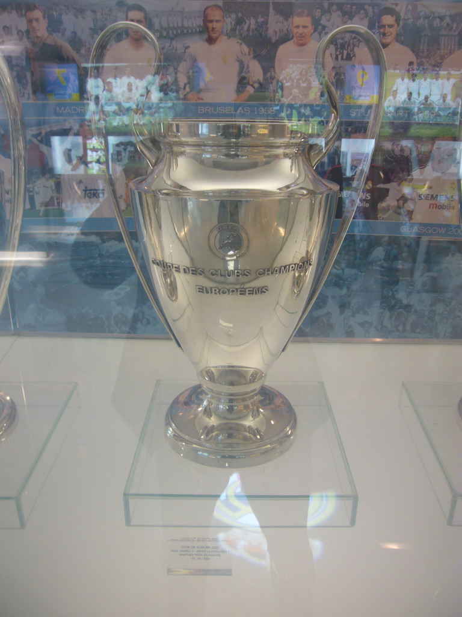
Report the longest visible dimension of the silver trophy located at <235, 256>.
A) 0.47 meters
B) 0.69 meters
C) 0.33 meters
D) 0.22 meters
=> B)
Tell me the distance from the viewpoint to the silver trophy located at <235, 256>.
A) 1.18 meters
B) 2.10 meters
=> A)
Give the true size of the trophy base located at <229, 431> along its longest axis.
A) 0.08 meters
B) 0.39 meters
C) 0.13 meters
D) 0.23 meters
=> D)
